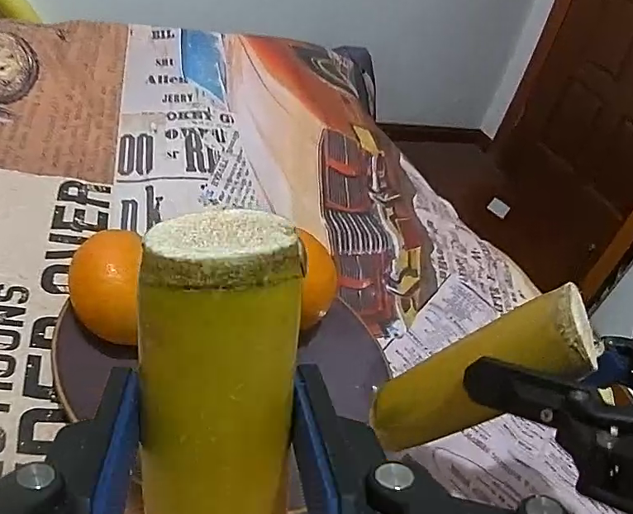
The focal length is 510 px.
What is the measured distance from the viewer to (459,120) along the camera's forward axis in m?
2.18

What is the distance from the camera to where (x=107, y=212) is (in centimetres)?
35.4

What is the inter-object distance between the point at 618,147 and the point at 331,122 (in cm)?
171.4

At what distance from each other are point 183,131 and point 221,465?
39.0cm

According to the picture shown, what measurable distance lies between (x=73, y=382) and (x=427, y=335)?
24.2 centimetres

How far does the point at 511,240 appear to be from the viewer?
1.78 metres

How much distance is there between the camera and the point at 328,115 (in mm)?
532

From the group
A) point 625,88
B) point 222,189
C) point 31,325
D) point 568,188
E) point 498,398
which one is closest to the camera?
point 498,398

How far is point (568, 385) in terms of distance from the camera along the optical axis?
15.6cm

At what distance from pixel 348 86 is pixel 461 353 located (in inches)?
18.88

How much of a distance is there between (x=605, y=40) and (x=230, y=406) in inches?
85.26

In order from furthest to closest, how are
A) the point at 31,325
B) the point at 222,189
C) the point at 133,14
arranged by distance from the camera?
1. the point at 133,14
2. the point at 222,189
3. the point at 31,325

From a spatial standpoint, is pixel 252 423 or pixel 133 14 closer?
pixel 252 423

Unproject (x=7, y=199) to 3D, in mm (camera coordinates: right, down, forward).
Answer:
(-222, -42, 318)

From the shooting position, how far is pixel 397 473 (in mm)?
82

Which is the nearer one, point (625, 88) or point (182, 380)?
point (182, 380)

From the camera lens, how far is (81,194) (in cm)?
35.4

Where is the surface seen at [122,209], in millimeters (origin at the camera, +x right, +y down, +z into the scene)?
(-145, -36, 363)

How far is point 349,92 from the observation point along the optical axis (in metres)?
0.60

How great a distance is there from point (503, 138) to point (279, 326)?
7.599 ft

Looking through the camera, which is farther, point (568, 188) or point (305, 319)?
point (568, 188)

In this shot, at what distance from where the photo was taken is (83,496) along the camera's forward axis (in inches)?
2.73

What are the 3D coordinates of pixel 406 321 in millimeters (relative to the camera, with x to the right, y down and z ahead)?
(67, 46, 365)
